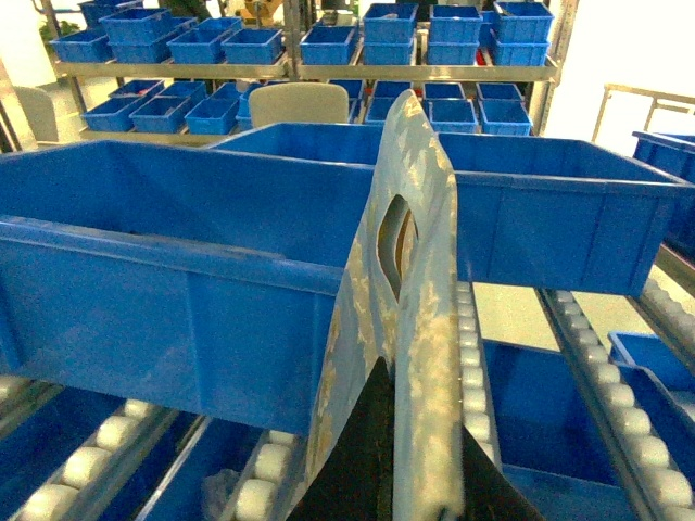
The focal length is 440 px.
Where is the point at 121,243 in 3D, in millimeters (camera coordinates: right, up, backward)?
(-176, 19, -327)

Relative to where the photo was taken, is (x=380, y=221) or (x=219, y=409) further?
(x=219, y=409)

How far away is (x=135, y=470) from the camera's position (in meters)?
0.438

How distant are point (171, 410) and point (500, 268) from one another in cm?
47.3

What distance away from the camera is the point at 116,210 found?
2.208 ft

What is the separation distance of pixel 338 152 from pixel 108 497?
742 mm

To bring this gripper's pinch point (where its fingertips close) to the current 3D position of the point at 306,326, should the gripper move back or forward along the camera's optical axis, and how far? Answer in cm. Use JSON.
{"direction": "forward", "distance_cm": 21.9}

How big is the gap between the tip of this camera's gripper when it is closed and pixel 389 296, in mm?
19

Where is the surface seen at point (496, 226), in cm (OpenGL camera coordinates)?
(20.0, 6.0, -61.3)

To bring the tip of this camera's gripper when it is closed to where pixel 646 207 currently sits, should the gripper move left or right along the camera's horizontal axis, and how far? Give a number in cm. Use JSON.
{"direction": "right", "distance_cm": 38.2}

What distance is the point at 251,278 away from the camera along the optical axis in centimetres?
30.9

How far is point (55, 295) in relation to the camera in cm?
36.3

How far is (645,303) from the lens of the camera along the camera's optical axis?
61.7cm

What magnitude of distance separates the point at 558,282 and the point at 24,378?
0.680 m

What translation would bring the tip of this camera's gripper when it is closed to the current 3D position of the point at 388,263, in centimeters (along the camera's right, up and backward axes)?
(0.0, 2.4, -1.7)

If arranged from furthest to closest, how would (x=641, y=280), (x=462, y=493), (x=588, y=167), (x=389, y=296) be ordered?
(x=588, y=167) > (x=641, y=280) > (x=389, y=296) > (x=462, y=493)

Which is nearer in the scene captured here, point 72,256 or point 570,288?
point 72,256

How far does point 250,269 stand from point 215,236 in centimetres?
40.0

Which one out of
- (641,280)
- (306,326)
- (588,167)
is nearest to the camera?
(306,326)

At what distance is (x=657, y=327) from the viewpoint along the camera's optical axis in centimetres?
59.2

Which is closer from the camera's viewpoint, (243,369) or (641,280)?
(243,369)

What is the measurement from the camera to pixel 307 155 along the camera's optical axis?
3.122 ft

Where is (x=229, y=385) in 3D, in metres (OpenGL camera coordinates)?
(-0.103, -0.097, -0.360)

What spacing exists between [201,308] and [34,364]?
0.651 ft

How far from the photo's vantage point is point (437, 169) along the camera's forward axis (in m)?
0.086

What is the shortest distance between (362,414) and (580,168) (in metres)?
0.899

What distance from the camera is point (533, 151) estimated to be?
34.76 inches
